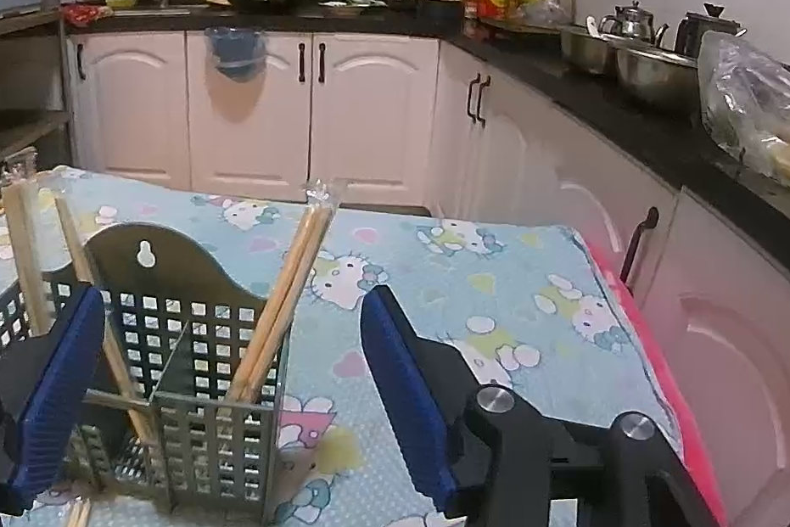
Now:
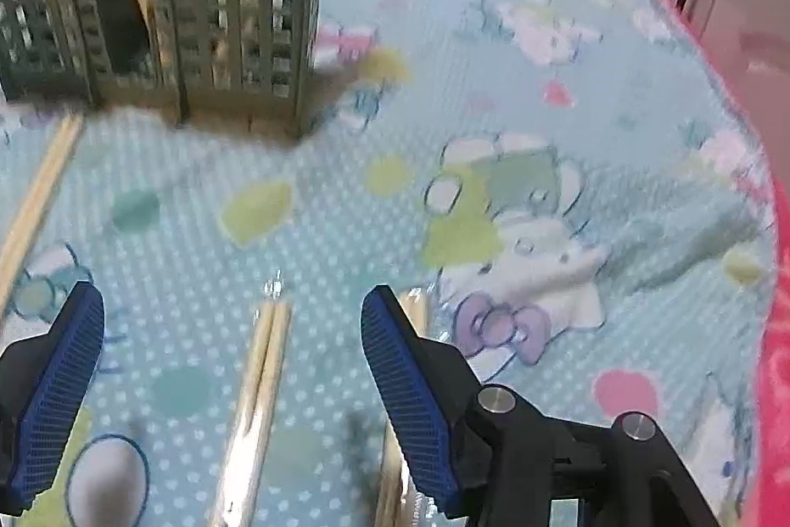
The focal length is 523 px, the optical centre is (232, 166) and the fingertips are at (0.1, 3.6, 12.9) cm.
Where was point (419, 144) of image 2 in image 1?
out of view
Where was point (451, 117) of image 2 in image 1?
[390, 501]
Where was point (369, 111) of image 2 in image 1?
[322, 503]
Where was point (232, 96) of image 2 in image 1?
[212, 498]
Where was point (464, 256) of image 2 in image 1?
out of view
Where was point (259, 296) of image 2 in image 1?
out of view
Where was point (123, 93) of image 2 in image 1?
[122, 486]
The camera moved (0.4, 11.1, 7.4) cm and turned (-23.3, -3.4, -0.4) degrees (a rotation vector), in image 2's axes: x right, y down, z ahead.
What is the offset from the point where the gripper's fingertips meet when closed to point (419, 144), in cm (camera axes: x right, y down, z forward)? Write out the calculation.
Match in image 1: out of view, so can't triangulate
Depth: about 23.5 cm
Right of the camera: about 8.8 cm
Down from the camera: about -1.0 cm
From the fingertips = (right, down, depth) - fingertips = (8.8, -1.0, 23.5) - (0.1, 3.6, 12.9) = (8.7, -4.6, 10.6) cm
Between the fingers? no
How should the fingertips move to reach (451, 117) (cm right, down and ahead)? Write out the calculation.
Match in image 1: (390, 501)
Lens distortion: too large to triangulate
Depth: about 24.9 cm
Right of the camera: about 11.2 cm
Down from the camera: about -2.5 cm
From the fingertips = (right, down, depth) - fingertips = (11.2, -2.5, 24.9) - (0.1, 3.6, 12.9) = (11.1, -6.1, 12.0) cm
Between the fingers? no
